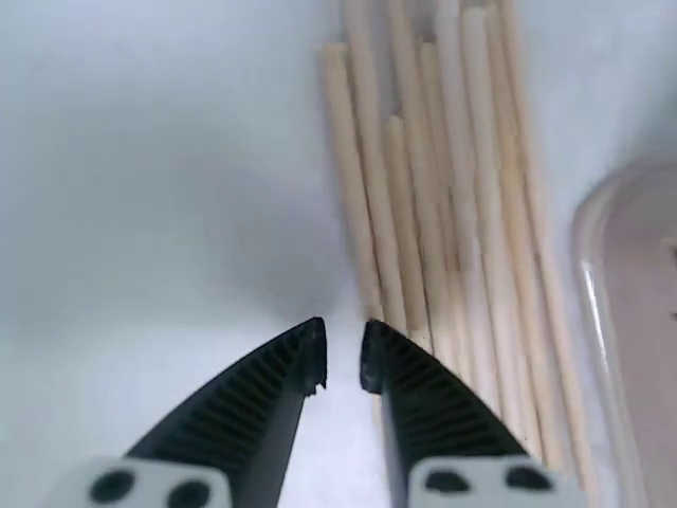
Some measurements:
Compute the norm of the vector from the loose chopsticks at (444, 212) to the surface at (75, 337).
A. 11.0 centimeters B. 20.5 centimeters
A
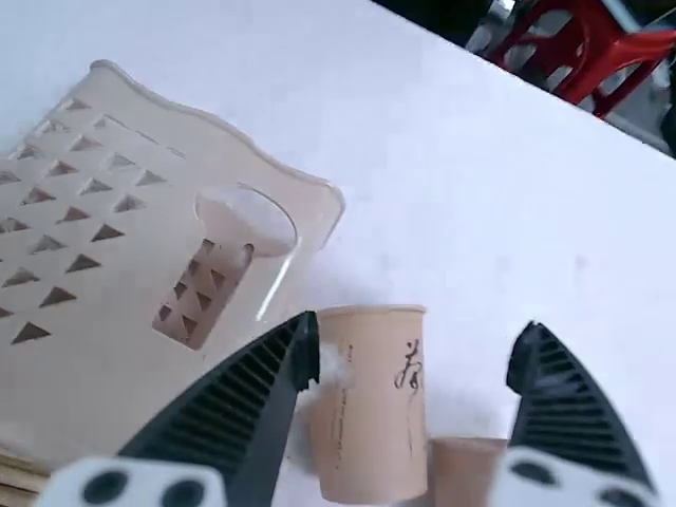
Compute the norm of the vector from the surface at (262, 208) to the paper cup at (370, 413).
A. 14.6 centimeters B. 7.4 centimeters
A
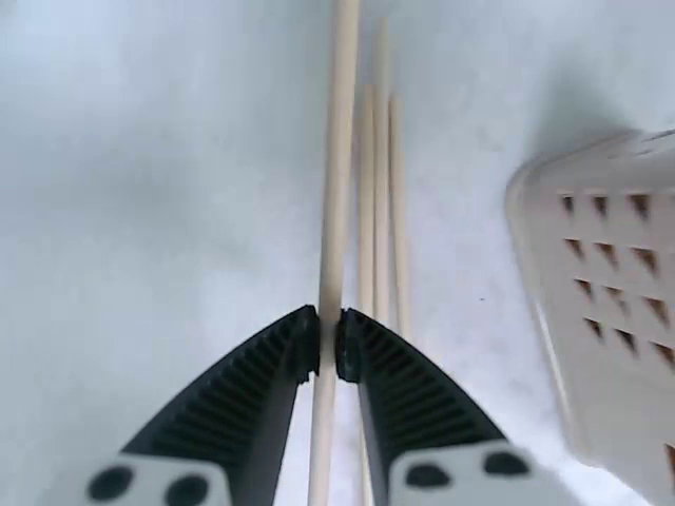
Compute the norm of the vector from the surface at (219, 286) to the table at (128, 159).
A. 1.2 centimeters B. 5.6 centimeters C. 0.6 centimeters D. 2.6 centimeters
B
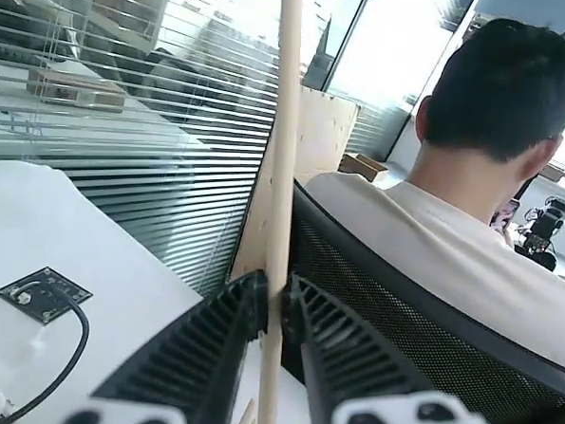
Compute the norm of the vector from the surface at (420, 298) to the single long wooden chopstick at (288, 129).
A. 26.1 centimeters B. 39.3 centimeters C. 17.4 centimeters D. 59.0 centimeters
B
